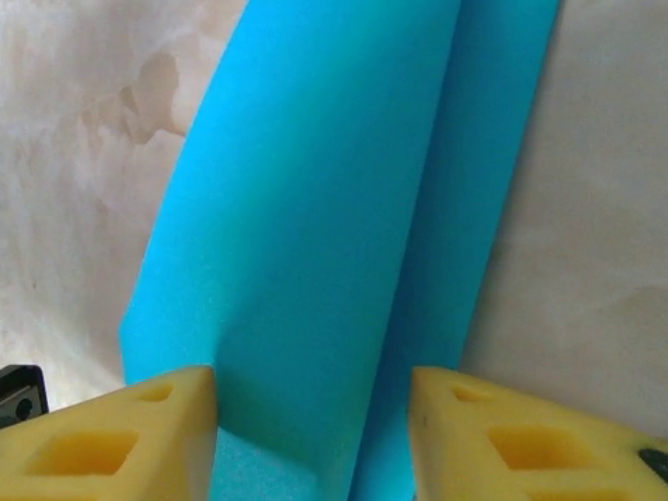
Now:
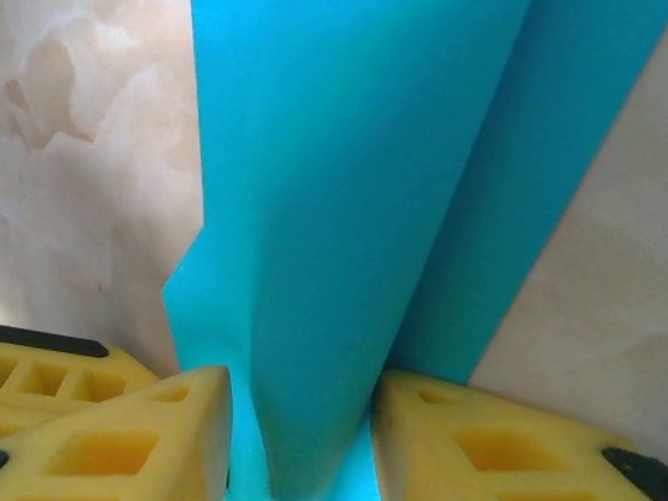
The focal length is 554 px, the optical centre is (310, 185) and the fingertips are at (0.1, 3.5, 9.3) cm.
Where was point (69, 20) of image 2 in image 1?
[179, 35]
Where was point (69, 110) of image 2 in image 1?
[170, 110]
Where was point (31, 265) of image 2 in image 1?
[124, 249]
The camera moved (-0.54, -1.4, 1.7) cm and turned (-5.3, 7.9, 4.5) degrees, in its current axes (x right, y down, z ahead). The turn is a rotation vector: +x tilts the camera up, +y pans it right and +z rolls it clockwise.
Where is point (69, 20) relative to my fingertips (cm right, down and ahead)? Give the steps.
Same point in image 1: (179, 35)
Lens distortion: small
With the camera's turn undone = (179, 35) rotated by (5.3, -7.9, -4.5) degrees = (75, -15)
Shift in y = -15 - 20 = -35 px
Pixels from centre = -15 - 185 = -200 px
Depth = (focal length * move down - pixels from centre * move ahead) / shift = (554 * (-1.4) - (-200) * 1.7) / (-35) = (-775.6 - (-340)) / (-35) = -435.6 / (-35) = 12.4 cm
Right of the camera = (x - centre x) * depth / focal length = (69 - 310) * 12.4 / 554 = -5.4 cm
Down from the camera = (y - centre y) * depth / focal length = (20 - 185) * 12.4 / 554 = -3.7 cm
Offset = (right, down, depth) - fingertips = (-5.4, -3.7, 12.4) - (0.1, 3.5, 9.3) = (-5.5, -7.2, 3.1) cm
Is that point where the fingertips would close? no
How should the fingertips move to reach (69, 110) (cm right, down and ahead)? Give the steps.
Same point in image 1: (170, 110)
Lens distortion: small
With the camera's turn undone = (170, 110) rotated by (5.3, -7.9, -4.5) degrees = (74, 67)
Shift in y = 67 - 110 = -43 px
Pixels from centre = 67 - 185 = -118 px
Depth = (focal length * move down - pixels from centre * move ahead) / shift = (554 * (-1.4) - (-118) * 1.7) / (-43) = (-775.6 - (-200.6)) / (-43) = -575 / (-43) = 13.4 cm
Right of the camera = (x - centre x) * depth / focal length = (69 - 310) * 13.4 / 554 = -5.8 cm
Down from the camera = (y - centre y) * depth / focal length = (110 - 185) * 13.4 / 554 = -1.8 cm
Offset = (right, down, depth) - fingertips = (-5.8, -1.8, 13.4) - (0.1, 3.5, 9.3) = (-5.9, -5.3, 4.1) cm
Is that point where the fingertips would close? no
